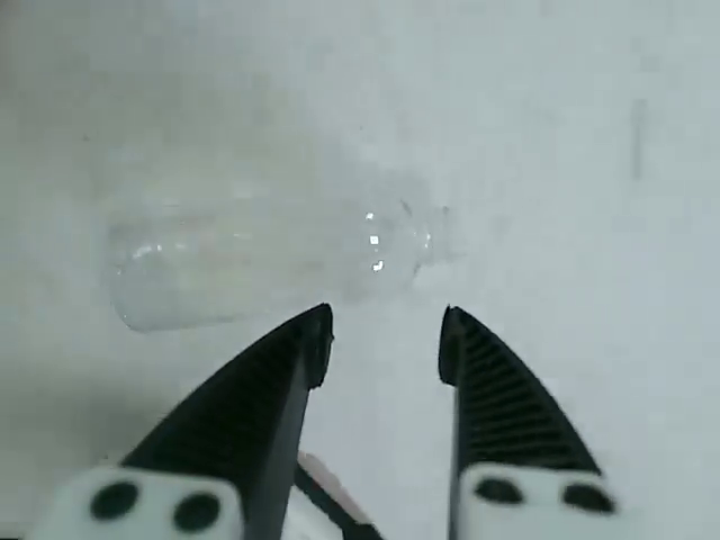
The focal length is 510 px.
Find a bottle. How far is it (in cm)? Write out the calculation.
Location: (200, 264)
Edges: (109, 273), (447, 236)
Span in the image = √((447 - 109)² + (273 - 236)²) = 340 px
True span ≈ 13.2 cm
Depth = focal length · true span / span in the image = 510 · 13.2 / 340 = 19.8 cm
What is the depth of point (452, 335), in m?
0.125
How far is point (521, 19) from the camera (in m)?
0.171
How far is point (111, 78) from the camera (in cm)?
17.5
